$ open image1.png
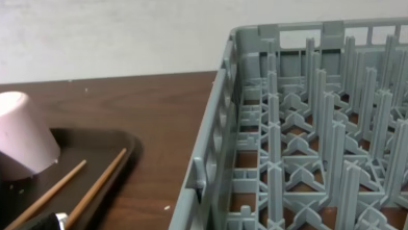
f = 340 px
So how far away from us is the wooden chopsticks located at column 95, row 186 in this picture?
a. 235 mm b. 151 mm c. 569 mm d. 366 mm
d. 366 mm

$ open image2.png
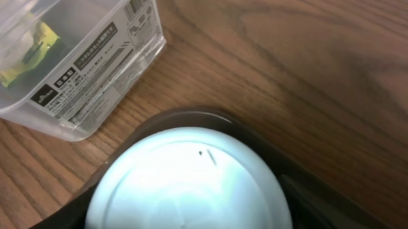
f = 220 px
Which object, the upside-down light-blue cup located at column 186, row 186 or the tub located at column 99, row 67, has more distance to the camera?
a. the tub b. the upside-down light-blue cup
a. the tub

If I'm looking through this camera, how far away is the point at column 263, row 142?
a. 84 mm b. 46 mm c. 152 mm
c. 152 mm

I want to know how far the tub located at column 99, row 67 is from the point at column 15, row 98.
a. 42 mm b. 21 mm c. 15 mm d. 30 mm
a. 42 mm

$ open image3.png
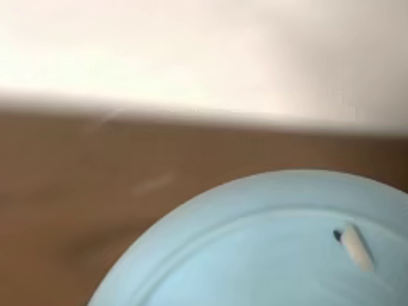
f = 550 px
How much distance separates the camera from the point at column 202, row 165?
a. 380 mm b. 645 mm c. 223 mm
a. 380 mm

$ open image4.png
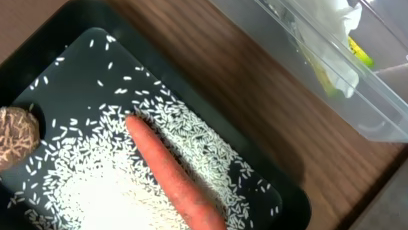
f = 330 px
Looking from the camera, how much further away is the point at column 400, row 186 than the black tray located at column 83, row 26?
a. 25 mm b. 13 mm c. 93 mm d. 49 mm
d. 49 mm

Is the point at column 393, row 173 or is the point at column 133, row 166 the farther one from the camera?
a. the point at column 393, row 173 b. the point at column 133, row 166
a. the point at column 393, row 173

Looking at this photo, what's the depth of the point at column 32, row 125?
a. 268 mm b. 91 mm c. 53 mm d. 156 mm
a. 268 mm

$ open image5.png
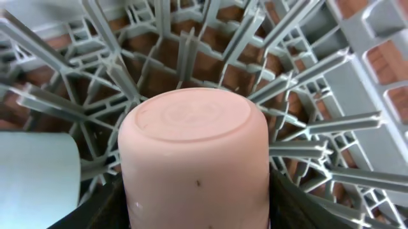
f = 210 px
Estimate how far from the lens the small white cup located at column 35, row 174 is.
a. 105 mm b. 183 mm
a. 105 mm

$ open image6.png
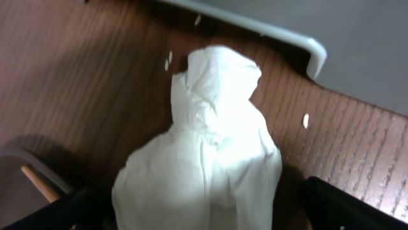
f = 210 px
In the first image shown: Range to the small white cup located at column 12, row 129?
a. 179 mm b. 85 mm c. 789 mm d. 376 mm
d. 376 mm

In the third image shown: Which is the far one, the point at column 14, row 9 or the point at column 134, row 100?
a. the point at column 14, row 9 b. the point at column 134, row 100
b. the point at column 134, row 100

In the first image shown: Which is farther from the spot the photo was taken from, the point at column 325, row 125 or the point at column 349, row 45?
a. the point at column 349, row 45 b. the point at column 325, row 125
a. the point at column 349, row 45

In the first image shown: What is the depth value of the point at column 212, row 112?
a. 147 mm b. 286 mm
b. 286 mm

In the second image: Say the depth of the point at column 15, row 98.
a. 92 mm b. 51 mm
a. 92 mm

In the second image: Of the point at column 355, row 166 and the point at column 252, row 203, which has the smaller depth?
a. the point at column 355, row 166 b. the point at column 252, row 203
b. the point at column 252, row 203

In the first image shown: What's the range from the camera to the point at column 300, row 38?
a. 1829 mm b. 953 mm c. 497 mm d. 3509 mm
c. 497 mm

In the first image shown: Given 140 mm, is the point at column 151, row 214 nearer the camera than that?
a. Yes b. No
b. No

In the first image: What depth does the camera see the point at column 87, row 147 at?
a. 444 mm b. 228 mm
a. 444 mm

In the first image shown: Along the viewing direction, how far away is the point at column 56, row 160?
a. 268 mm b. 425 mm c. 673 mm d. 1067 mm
b. 425 mm

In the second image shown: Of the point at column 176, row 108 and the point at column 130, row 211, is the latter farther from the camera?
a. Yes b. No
b. No

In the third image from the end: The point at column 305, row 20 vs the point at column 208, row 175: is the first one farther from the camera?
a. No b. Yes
a. No

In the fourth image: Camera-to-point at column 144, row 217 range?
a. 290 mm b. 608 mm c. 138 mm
a. 290 mm

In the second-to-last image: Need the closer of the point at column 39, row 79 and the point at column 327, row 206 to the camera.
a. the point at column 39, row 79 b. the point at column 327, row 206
b. the point at column 327, row 206

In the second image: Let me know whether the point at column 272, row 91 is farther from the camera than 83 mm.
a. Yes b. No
a. Yes

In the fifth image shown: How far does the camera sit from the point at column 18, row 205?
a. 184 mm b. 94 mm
b. 94 mm

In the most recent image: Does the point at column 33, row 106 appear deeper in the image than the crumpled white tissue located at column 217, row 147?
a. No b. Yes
b. Yes

